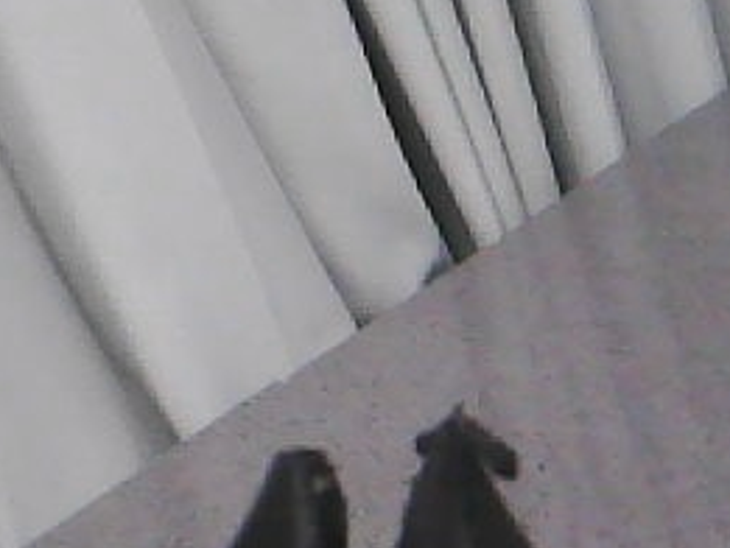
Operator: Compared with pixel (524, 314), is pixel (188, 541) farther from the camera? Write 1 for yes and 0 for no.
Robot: 0
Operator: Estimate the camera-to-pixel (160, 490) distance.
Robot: 72 cm
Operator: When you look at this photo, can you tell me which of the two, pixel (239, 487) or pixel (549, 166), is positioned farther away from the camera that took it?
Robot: pixel (549, 166)
